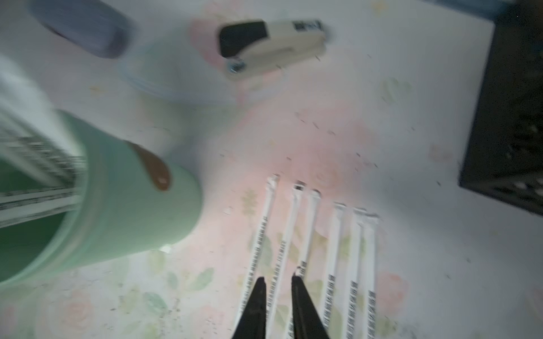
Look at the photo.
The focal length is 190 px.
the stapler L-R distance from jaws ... 0.4 centimeters to the left
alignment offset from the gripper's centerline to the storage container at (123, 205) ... 11.1 centimeters to the left; 0.7 centimeters up
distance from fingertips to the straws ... 15.6 centimeters
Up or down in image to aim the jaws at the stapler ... up
